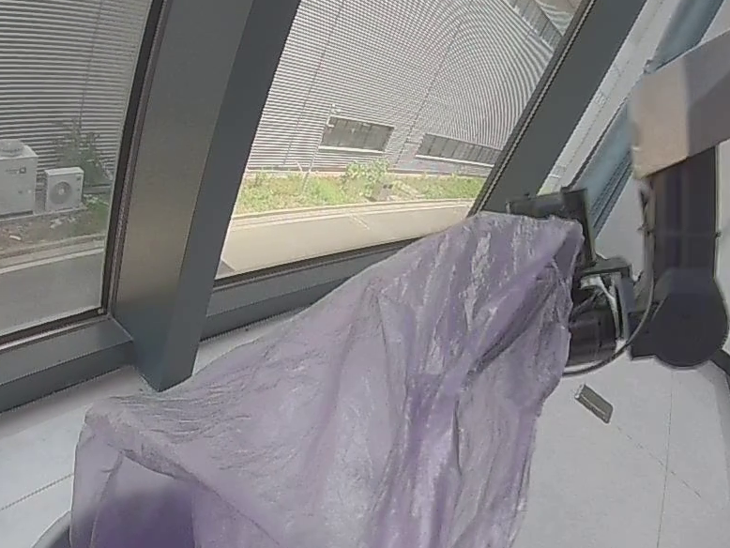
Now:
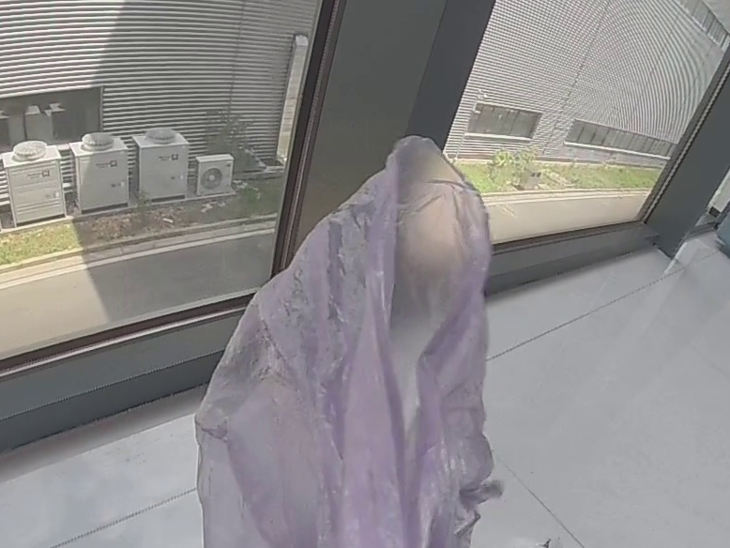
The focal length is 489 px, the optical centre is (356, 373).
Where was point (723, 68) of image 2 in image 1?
[539, 90]
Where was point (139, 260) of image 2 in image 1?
out of view
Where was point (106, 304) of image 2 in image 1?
out of view
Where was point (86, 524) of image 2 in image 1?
out of view
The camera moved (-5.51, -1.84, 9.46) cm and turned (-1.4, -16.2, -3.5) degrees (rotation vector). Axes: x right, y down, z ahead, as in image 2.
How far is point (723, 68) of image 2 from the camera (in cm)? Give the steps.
In image 1: (539, 90)
Lens distortion: too large to triangulate
Estimated depth ≈ 114.7 cm
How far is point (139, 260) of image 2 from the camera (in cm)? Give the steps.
In image 1: out of view, so can't triangulate
Estimated depth ≈ 54.9 cm
